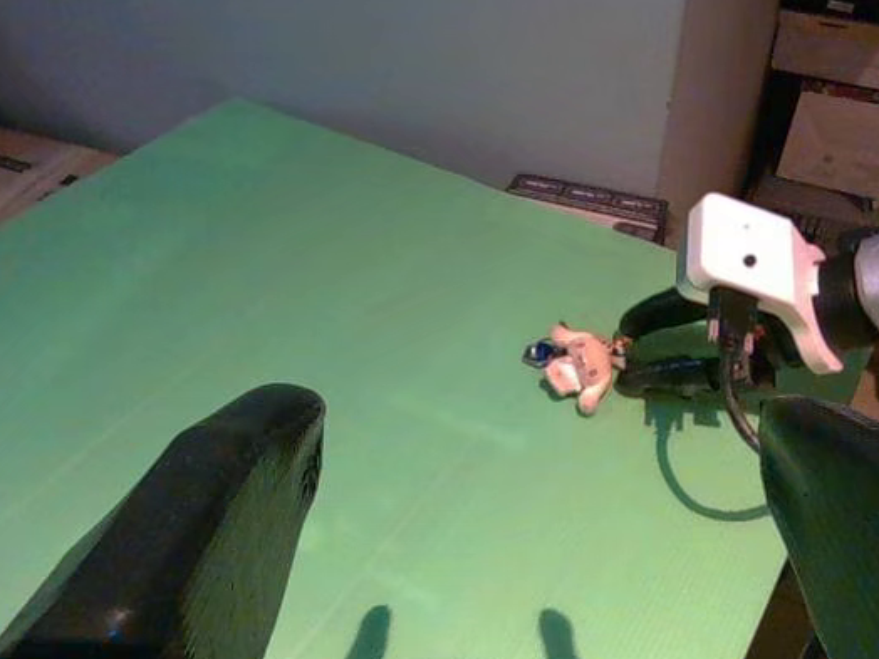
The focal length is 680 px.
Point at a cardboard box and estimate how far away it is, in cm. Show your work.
Location: (859, 143)
Endpoints: (850, 192), (873, 92)
Apparent size = √((873 - 850)² + (192 - 92)²) = 103 px
Physical size ≈ 13.4 cm
Distance from the camera = focal length × physical size / apparent size = 680 × 13.4 / 103 = 88.5 cm
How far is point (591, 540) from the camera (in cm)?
34.5
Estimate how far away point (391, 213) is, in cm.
52.2
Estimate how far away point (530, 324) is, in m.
0.442
